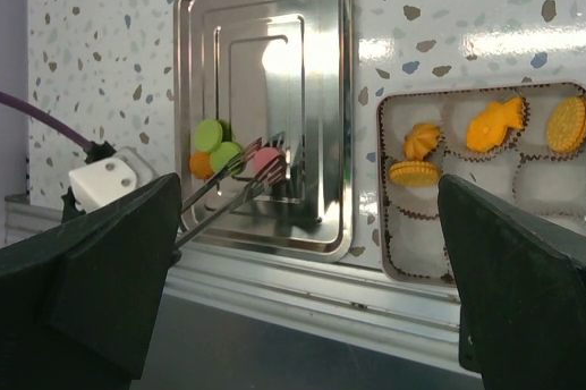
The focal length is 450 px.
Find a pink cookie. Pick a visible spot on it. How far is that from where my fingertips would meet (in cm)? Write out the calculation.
Where the fingertips would meet: at (308, 185), depth ~ 14.9 cm
Pink cookie: at (264, 155), depth ~ 54.4 cm
Forward = object depth - fingertip depth = 54.4 - 14.9 = 39.5 cm
Right of the fingertips ~ -5.7 cm
Down from the fingertips ~ 1.1 cm
Straight-line distance = sqrt(forward**2 + right**2 + down**2) = sqrt(39.5**2 + (-5.7)**2 + 1.1**2) = 39.9 cm
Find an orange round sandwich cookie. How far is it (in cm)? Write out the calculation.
Pixel: (569, 121)
Opposite edges: (568, 98), (568, 152)
Span in the image = 152 - 98 = 54 px
Physical span ~ 4.6 cm
Depth = focal length * physical span / span in the image = 450 * 4.6 / 54 = 38.3 cm
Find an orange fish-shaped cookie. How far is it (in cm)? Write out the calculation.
Pixel: (489, 127)
Opposite edges: (467, 143), (523, 103)
Span in the image = sqrt((523 - 467)**2 + (143 - 103)**2) = 69 px
Physical span ~ 5.9 cm
Depth = focal length * physical span / span in the image = 450 * 5.9 / 69 = 38.5 cm
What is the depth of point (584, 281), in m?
0.070
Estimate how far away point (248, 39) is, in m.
0.556
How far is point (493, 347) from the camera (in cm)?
10.5
